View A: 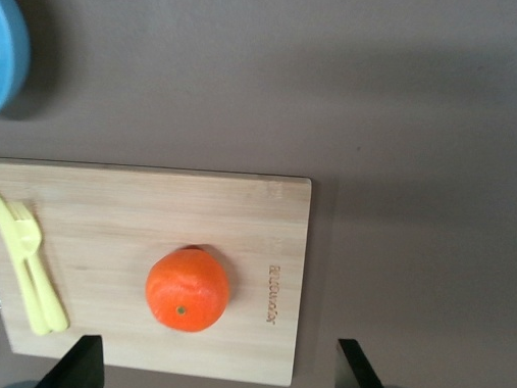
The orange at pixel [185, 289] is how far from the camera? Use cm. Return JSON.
{"result_cm": 32.7}
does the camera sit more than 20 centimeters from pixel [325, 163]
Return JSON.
{"result": true}
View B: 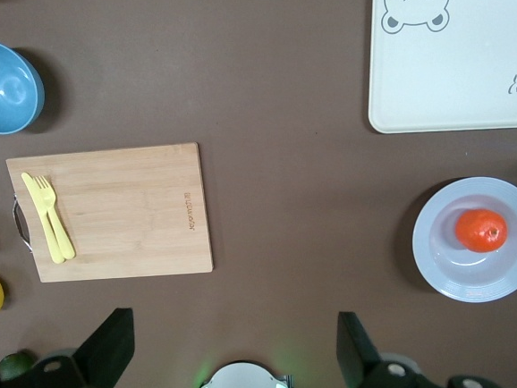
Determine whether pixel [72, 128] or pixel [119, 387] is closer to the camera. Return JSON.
{"result": "pixel [72, 128]"}
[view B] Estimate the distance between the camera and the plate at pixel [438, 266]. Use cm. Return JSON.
{"result_cm": 63.0}
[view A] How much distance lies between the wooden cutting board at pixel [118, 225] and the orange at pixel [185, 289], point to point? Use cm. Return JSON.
{"result_cm": 9.9}
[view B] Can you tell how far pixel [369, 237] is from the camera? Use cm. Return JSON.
{"result_cm": 63.8}
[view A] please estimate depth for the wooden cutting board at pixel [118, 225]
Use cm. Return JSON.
{"result_cm": 37.1}
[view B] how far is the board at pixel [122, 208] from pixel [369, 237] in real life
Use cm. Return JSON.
{"result_cm": 45.0}
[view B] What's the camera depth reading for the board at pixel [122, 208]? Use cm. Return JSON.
{"result_cm": 61.0}
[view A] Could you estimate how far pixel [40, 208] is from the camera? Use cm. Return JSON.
{"result_cm": 37.1}
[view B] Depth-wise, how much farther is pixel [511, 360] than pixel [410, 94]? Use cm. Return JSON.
{"result_cm": 13.8}
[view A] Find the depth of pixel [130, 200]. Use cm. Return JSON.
{"result_cm": 36.0}
